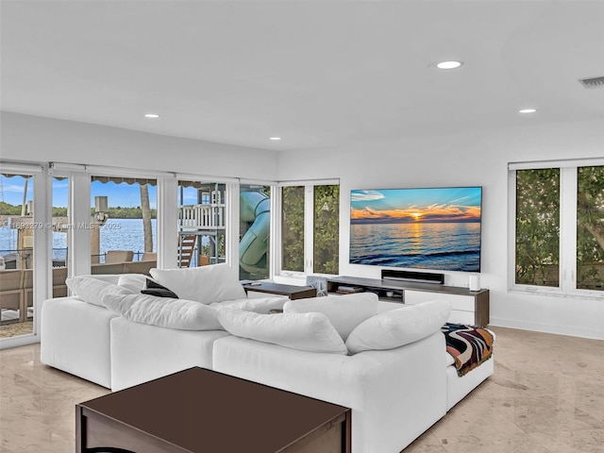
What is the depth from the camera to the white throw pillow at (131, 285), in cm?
437.5
